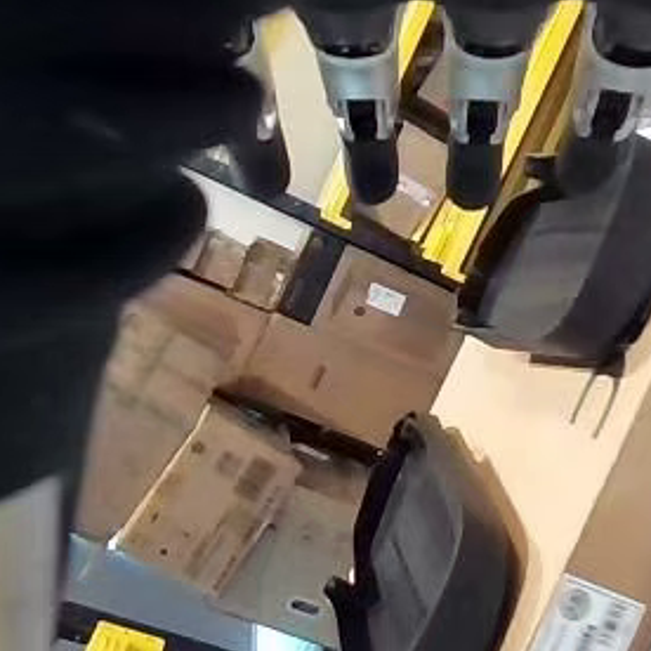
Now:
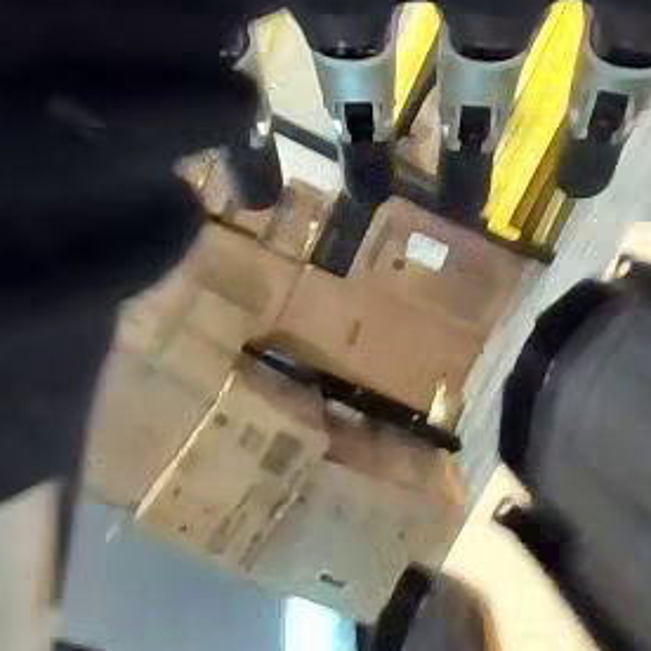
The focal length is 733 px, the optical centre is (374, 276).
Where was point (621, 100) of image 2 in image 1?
on the gripper
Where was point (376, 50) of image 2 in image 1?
on the gripper
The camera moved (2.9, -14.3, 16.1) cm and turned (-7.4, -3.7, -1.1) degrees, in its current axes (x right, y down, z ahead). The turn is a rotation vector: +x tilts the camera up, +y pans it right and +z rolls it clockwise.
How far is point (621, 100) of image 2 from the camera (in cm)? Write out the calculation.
Same point in image 1: it moves with the camera, so can't triangulate
Depth by eye ≈ 14.5 cm
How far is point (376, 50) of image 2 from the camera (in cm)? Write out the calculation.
Same point in image 1: it moves with the camera, so can't triangulate
Depth by eye ≈ 14.9 cm
